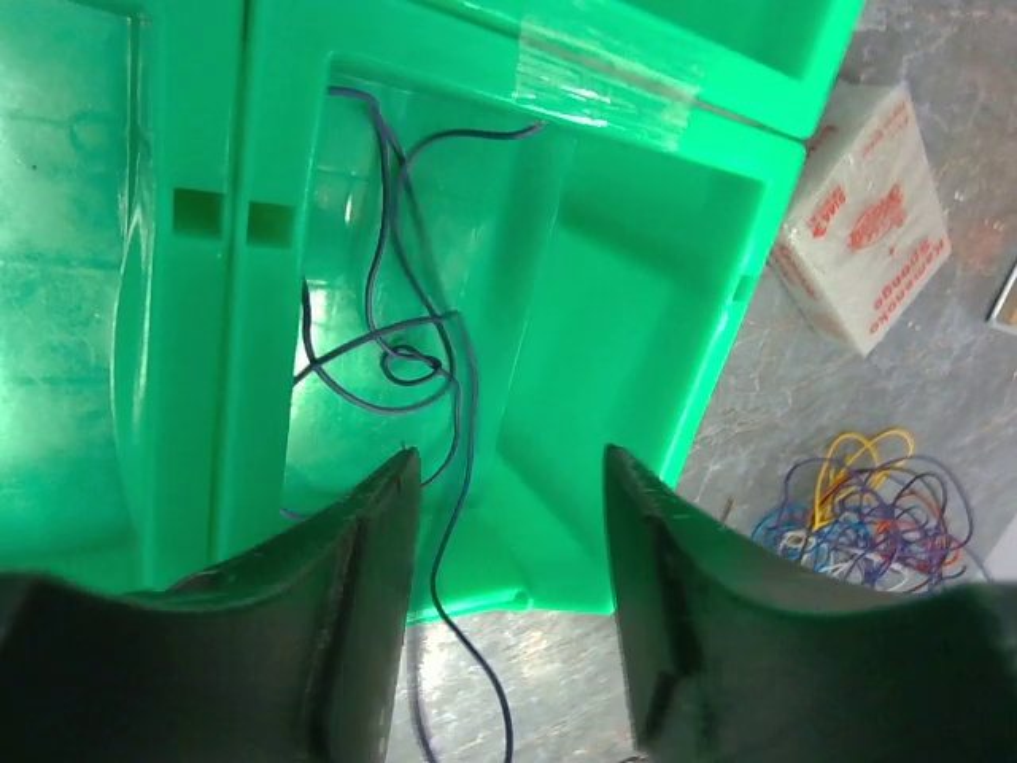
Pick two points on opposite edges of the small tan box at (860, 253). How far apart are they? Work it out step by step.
Physical span ≈ 10.1 cm
Edges: (833, 337), (911, 103)
Span in the image = √((911 - 833)² + (337 - 103)²) = 247 px
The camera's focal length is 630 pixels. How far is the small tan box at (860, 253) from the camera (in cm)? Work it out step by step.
Distance = focal length × physical span / span in the image = 630 × 10.1 / 247 = 25.8 cm
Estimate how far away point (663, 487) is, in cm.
11.8
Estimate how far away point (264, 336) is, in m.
0.099
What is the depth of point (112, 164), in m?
0.142
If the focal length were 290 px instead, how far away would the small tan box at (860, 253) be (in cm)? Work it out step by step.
Distance = focal length × physical span / span in the image = 290 × 10.1 / 247 = 11.9 cm
